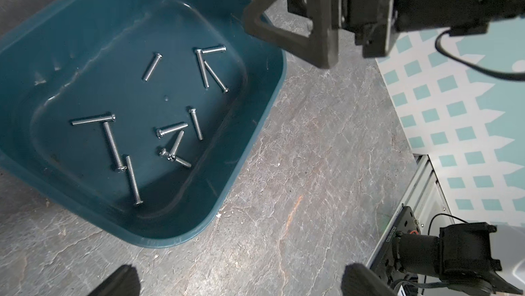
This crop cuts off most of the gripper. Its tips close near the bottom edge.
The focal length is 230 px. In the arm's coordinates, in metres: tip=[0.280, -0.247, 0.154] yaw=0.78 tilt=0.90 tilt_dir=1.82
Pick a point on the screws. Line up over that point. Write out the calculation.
Screws: pixel (133, 180)
Going straight down, the gripper lands at: (155, 246)
Gap right in the picture ≈ -0.026 m
Gap up in the picture ≈ 0.054 m
Picture right, in the arm's axes = (cos(yaw), sin(yaw)) = (cos(0.78), sin(0.78)) = (0.711, 0.703)
Picture up, in the arm's axes = (-sin(yaw), cos(yaw)) = (-0.703, 0.711)
Move = gap right × picture right + gap up × picture up = -0.026 × (0.711, 0.703) + 0.054 × (-0.703, 0.711) = (-0.056, 0.020) m
Goal = tip + move = (0.280, -0.247) + (-0.056, 0.020) = (0.224, -0.227) m
Distance to move = √((-0.056)² + 0.020²) = 0.059 m
Lined up before moving (within 0.02 m)? 0.059 ≥ 0.02, so no
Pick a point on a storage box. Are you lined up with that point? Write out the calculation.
Storage box: pixel (8, 94)
Going straight down, the gripper lands at: (155, 246)
Gap right in the picture ≈ -0.109 m
Gap up in the picture ≈ 0.093 m
Picture right, in the arm's axes = (cos(yaw), sin(yaw)) = (cos(0.78), sin(0.78)) = (0.711, 0.703)
Picture up, in the arm's axes = (-sin(yaw), cos(yaw)) = (-0.703, 0.711)
Move = gap right × picture right + gap up × picture up = -0.109 × (0.711, 0.703) + 0.093 × (-0.703, 0.711) = (-0.143, -0.011) m
Goal = tip + move = (0.280, -0.247) + (-0.143, -0.011) = (0.137, -0.258) m
Distance to move = √((-0.143)² + (-0.011)²) = 0.143 m
Lined up (within 0.02 m)? 0.143 ≥ 0.02, so no
